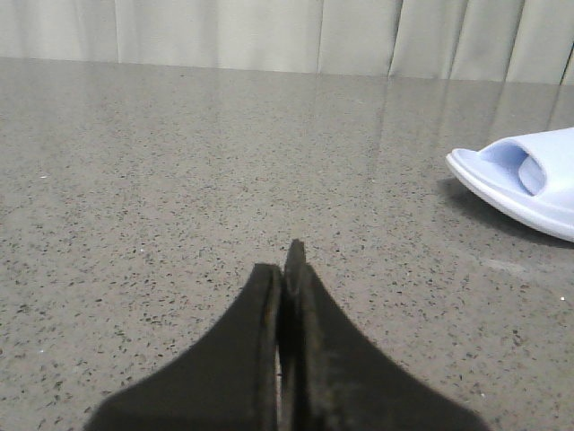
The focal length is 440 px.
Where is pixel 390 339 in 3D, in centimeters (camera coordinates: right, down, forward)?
(4.8, 6.7, 20.5)

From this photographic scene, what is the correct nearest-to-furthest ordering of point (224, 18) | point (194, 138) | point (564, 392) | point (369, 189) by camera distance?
point (564, 392)
point (369, 189)
point (194, 138)
point (224, 18)

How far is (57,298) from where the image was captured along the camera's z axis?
21.9 centimetres

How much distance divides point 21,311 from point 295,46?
58.9 centimetres

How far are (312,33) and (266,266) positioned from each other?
2.114ft

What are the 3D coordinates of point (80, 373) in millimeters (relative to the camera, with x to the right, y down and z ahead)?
(-85, 73, 181)

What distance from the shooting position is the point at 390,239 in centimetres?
28.2

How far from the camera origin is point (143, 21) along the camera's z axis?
2.224ft

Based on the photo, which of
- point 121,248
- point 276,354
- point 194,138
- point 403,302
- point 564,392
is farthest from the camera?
point 194,138

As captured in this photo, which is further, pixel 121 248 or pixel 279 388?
pixel 121 248

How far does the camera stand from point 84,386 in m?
0.18

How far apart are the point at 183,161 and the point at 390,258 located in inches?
7.85

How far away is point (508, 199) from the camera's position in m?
0.29

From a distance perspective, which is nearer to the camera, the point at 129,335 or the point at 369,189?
the point at 129,335

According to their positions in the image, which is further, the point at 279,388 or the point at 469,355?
the point at 469,355

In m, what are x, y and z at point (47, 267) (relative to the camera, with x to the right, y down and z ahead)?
(-0.131, 0.039, 0.241)

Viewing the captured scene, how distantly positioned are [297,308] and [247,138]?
348 mm

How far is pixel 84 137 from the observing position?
1.358ft

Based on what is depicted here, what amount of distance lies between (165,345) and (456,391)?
0.12 meters

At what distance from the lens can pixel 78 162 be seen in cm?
36.2

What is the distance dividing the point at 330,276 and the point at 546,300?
4.54 inches

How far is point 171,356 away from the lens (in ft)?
0.62

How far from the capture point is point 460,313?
22.3cm
